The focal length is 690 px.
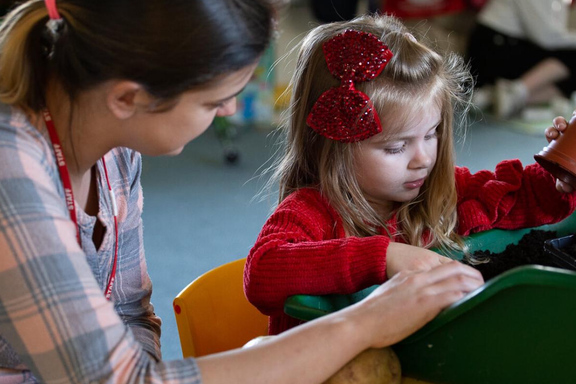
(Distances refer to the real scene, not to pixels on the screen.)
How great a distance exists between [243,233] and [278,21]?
1657 mm

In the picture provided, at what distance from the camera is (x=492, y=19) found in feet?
11.6

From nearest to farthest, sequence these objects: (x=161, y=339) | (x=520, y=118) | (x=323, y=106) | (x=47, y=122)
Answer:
(x=47, y=122), (x=323, y=106), (x=161, y=339), (x=520, y=118)

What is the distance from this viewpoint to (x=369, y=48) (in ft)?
3.11

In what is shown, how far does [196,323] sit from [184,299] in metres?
0.05

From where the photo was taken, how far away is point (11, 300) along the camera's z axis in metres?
0.64

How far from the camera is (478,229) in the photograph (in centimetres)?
104

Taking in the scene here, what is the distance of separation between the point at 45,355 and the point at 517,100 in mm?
3260

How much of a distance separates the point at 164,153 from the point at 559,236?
61cm

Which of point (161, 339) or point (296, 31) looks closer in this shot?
point (161, 339)

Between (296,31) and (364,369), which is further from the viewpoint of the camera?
(296,31)

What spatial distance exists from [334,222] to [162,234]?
1.53m

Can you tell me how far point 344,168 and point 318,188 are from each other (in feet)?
0.16

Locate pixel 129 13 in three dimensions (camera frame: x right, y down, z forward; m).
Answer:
(-0.15, -0.17, 0.66)

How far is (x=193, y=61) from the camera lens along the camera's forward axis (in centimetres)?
67

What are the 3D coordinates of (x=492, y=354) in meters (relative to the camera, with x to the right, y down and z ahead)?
(0.19, 0.15, 0.62)

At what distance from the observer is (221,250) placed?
2270mm

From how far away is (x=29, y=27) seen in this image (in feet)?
2.33

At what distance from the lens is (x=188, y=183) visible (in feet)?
9.53

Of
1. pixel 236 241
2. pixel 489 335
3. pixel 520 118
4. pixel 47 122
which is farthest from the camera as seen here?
pixel 520 118

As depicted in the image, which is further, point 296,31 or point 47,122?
point 296,31

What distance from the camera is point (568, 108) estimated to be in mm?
3593

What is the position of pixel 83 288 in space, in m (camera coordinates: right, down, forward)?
(-0.19, 0.09, 0.64)
